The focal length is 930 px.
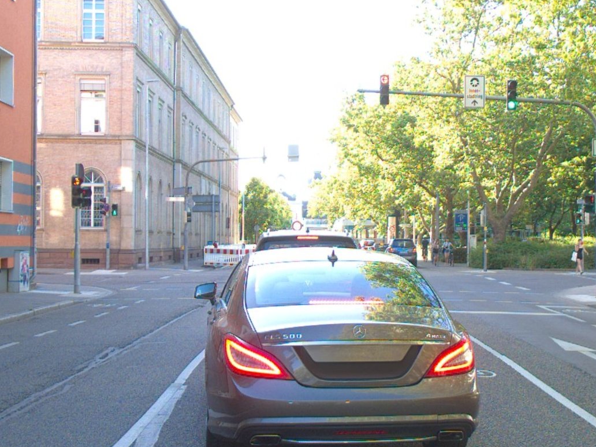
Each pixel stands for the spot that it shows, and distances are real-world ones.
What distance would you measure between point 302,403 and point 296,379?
17 cm

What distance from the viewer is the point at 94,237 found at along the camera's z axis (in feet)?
146

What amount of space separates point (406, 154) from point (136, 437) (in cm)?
6044

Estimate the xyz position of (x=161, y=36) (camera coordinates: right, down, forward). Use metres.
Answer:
(-7.50, -9.80, 51.87)

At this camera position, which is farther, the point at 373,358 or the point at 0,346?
the point at 0,346

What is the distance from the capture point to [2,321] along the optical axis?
18.0 m

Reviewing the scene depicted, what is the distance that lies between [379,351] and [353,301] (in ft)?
1.46

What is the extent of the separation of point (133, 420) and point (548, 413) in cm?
369

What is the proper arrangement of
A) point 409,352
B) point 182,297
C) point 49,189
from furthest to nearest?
point 49,189 → point 182,297 → point 409,352

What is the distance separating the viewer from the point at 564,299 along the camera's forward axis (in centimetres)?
2552

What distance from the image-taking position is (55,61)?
147 ft

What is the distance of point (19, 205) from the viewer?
86.4 ft

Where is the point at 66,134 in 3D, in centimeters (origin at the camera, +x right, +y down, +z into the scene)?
(-1094, -399, 4470)

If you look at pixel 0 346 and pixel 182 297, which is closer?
pixel 0 346

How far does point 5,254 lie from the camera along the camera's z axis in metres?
25.1

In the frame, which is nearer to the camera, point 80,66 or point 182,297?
point 182,297

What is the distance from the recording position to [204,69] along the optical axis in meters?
68.2

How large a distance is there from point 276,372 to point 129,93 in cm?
4023

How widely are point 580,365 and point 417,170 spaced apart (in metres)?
58.0

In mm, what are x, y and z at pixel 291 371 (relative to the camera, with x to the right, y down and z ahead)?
(-39, 855, 5645)

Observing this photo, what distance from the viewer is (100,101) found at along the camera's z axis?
4495 centimetres

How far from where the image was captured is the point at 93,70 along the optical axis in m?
44.7

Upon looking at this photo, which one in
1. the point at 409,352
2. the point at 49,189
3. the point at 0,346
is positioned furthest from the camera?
the point at 49,189
